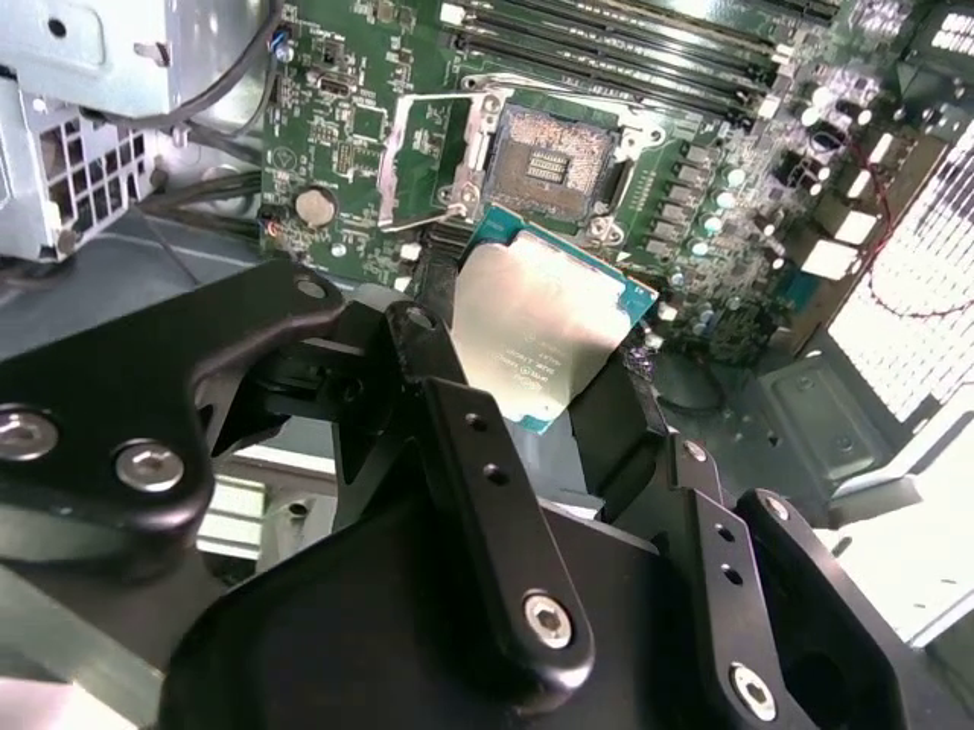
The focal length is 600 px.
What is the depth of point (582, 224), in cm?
32.0
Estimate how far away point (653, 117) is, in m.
0.29
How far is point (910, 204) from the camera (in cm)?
27.7
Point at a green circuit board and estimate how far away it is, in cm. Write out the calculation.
Pixel: (711, 113)
Endpoints: (265, 180), (781, 180)
Apparent size = 781 - 265 = 516 px
Real size: about 26.8 cm
Depth = focal length * real size / apparent size = 600 * 26.8 / 516 = 31.2 cm
